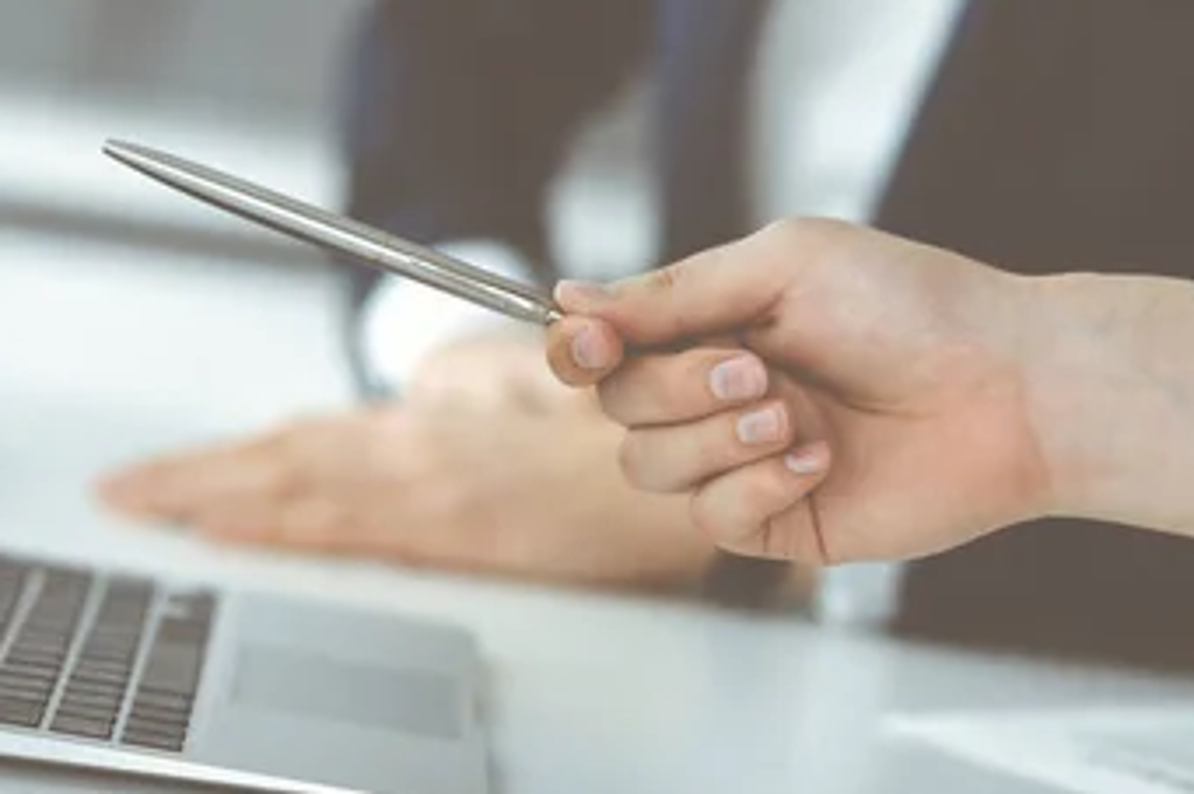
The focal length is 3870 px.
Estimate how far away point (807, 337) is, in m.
0.973
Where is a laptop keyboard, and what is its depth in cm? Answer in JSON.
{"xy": [22, 645], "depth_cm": 98.2}
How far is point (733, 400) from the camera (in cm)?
94.7
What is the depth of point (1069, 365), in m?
0.973
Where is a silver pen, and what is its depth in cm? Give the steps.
Position in the image: (341, 232)
Edge pixels: (103, 145), (558, 316)
Size in the image = sqrt((558 - 103)^2 + (316 - 145)^2) = 486 px
True size ≈ 11.3 cm
Distance = focal length * true size / size in the image = 3870 * 11.3 / 486 = 90.0 cm
